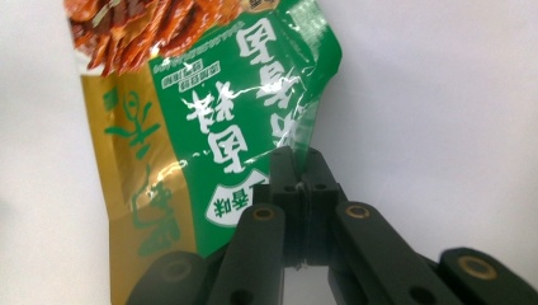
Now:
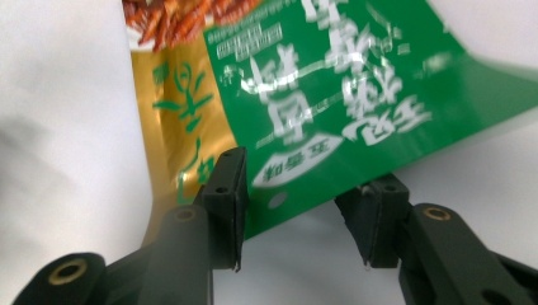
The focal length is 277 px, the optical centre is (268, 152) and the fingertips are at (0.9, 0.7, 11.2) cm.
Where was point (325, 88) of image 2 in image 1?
[257, 121]
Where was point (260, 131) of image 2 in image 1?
[202, 157]
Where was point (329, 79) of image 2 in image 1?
[260, 113]
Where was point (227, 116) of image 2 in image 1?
[173, 145]
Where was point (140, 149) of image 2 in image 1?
[93, 171]
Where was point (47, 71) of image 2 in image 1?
out of view
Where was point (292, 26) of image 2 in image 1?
[228, 60]
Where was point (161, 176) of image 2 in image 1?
[116, 197]
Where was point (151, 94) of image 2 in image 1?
[103, 120]
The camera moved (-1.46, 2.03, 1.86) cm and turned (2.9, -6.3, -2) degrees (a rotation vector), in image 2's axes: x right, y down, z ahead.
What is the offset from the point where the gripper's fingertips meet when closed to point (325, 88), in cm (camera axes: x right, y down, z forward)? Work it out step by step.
In image 1: (257, 121)
Lens distortion: small
With the camera's turn undone = (257, 121) rotated by (-2.9, 6.3, 2) degrees = (288, 135)
Shift in y = 135 - 88 = 47 px
Pixels from centre = 135 - 152 = -17 px
Depth = (focal length * move down - pixels from centre * move ahead) / shift = (277 * 2.03 - (-17) * 1.86) / 47 = (562.31 - (-31.62)) / 47 = 593.93 / 47 = 12.6 cm
Right of the camera = (x - centre x) * depth / focal length = (325 - 268) * 12.6 / 277 = 2.6 cm
Down from the camera = (y - centre y) * depth / focal length = (88 - 152) * 12.6 / 277 = -2.9 cm
From the fingertips = (right, down, depth) - fingertips = (2.6, -2.9, 12.6) - (0.9, 0.7, 11.2) = (1.7, -3.6, 1.4) cm
Would the fingertips close on that exact spot? no
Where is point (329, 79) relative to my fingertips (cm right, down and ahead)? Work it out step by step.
In image 1: (260, 113)
Lens distortion: small
With the camera's turn undone = (260, 113) rotated by (-2.9, 6.3, 2) degrees = (292, 127)
Shift in y = 127 - 79 = 48 px
Pixels from centre = 127 - 152 = -25 px
Depth = (focal length * move down - pixels from centre * move ahead) / shift = (277 * 2.03 - (-25) * 1.86) / 48 = (562.31 - (-46.5)) / 48 = 608.81 / 48 = 12.7 cm
Right of the camera = (x - centre x) * depth / focal length = (329 - 268) * 12.7 / 277 = 2.8 cm
Down from the camera = (y - centre y) * depth / focal length = (79 - 152) * 12.7 / 277 = -3.3 cm
From the fingertips = (right, down, depth) - fingertips = (2.8, -3.3, 12.7) - (0.9, 0.7, 11.2) = (1.9, -4.0, 1.5) cm
Would the fingertips close on that exact spot? no
